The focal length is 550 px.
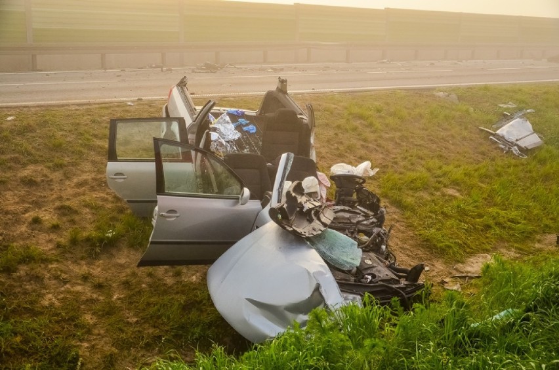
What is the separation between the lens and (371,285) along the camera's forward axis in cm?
539

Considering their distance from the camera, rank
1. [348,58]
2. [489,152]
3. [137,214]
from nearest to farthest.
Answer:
[137,214], [489,152], [348,58]

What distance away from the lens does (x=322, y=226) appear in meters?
5.56

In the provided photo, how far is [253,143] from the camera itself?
9.07m

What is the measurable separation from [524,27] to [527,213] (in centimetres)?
3056

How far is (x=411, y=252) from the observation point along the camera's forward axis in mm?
7805

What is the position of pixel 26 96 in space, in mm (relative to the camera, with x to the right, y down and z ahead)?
(-5797, -2023, 12633)

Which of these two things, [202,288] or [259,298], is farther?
[202,288]

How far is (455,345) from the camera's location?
179 inches

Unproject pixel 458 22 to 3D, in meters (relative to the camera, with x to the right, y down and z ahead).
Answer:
(10.67, -9.69, 32.91)

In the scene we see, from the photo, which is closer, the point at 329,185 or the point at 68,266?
the point at 68,266

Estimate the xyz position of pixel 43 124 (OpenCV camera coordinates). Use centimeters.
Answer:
(-434, -111, 1015)

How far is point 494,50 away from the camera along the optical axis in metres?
32.0

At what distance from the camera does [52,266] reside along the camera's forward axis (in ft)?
21.3

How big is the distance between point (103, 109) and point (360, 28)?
20.4m

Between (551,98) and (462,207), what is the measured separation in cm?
1009

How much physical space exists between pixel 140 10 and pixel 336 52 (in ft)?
29.1

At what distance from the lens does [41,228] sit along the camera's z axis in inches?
286

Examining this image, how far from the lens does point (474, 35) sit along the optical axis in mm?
33469

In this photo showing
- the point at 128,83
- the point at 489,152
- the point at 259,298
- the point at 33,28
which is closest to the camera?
the point at 259,298

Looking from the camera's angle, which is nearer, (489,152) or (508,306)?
(508,306)

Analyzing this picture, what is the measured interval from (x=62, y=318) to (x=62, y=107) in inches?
279

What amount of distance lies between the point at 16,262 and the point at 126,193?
1480 millimetres
